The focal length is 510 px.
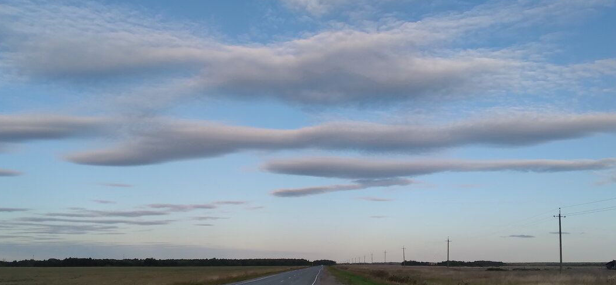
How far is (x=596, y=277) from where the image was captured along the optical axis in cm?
4800

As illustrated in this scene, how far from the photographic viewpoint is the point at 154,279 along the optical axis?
5966cm

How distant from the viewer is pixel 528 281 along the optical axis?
4554cm

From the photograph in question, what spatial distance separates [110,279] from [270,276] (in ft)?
73.0

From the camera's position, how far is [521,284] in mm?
41896

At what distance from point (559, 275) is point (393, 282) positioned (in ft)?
70.4

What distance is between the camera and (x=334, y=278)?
204 ft

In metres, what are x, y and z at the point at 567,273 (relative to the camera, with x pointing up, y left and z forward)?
(-16.39, -32.36, 63.06)

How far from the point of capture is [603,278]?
46419 mm

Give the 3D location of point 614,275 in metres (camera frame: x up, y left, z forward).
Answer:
(-14.96, -34.47, 56.71)

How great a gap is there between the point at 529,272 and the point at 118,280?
55.0 metres

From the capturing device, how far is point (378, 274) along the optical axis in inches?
2828

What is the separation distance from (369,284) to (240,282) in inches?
534

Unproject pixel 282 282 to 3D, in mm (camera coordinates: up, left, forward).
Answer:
(-14210, 2577, 51690)

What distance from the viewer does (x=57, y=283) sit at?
58.3 m

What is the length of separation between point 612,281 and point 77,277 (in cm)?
7078

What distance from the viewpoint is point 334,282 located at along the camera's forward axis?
51.5m

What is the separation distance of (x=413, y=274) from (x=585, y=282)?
1489 inches
